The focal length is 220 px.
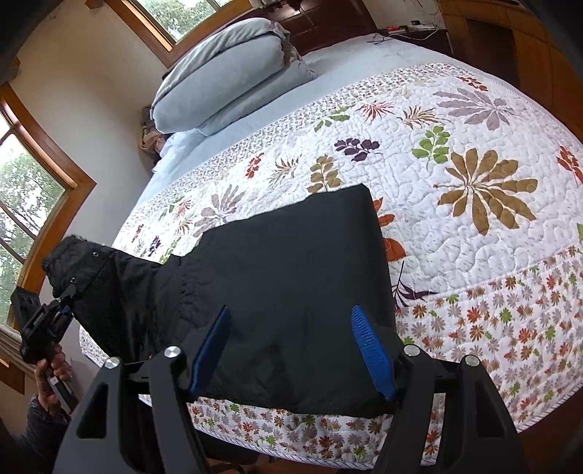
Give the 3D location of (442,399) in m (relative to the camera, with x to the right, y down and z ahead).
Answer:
(0.123, 0.122, 0.118)

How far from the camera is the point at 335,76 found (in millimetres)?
636

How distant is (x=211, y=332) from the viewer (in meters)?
0.09

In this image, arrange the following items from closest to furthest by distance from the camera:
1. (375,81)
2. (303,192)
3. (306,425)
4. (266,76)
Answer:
(306,425) → (303,192) → (375,81) → (266,76)

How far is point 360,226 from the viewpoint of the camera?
19.0 cm

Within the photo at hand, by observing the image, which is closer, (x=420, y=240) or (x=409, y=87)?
(x=420, y=240)

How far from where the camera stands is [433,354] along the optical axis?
0.14 metres

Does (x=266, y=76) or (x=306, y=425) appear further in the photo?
(x=266, y=76)

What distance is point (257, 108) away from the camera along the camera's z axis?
2.705 feet

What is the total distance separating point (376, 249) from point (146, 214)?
95.9 cm

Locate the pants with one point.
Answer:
[292, 284]

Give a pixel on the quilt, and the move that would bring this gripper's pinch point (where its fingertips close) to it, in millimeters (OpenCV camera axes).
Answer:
(456, 175), offset (198, -124, 77)

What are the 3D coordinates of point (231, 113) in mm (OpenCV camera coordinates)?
(-266, -603, 849)

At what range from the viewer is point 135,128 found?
5.263 ft

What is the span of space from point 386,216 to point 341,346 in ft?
0.52

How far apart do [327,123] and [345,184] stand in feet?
0.78

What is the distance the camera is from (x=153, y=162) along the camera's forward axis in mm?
1809

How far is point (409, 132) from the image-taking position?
288 millimetres

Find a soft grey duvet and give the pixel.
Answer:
[226, 77]

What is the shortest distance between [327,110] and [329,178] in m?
0.29
